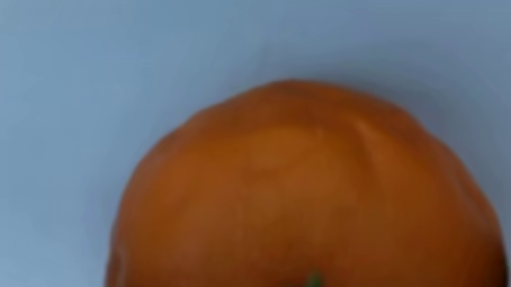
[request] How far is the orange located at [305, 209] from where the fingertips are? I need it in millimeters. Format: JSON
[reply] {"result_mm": 18}
